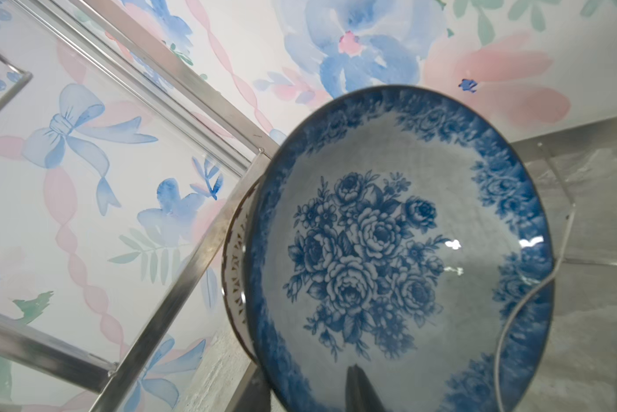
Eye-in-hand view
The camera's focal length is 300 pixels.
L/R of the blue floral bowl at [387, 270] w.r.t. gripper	right
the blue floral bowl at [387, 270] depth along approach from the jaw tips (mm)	41
